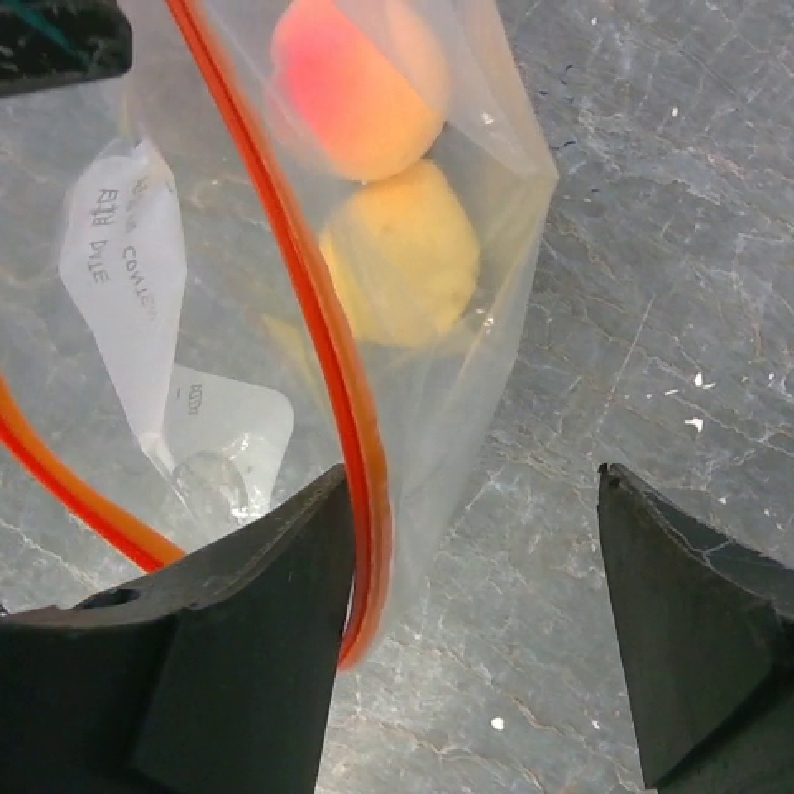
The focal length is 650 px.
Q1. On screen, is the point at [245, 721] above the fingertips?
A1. No.

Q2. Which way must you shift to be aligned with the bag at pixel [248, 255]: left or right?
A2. Left.

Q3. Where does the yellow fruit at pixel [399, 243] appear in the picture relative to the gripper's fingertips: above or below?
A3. Above.

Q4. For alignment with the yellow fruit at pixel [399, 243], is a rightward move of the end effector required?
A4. No.

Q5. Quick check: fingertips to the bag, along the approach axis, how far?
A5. Approximately 21.8 cm.

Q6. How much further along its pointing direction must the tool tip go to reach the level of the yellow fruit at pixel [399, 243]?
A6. Approximately 21.5 cm.

